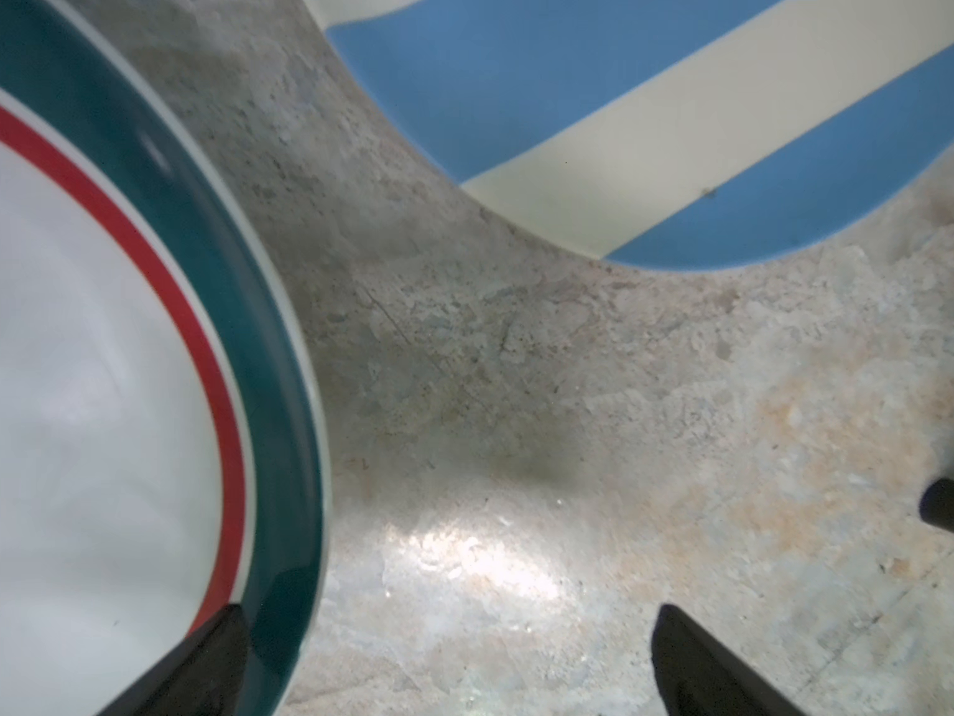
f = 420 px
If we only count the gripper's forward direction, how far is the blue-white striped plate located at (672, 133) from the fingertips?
6 cm

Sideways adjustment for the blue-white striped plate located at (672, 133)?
Right by 6 cm

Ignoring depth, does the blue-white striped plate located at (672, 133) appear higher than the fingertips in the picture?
Yes

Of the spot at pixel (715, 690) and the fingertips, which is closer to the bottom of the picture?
The spot at pixel (715, 690)

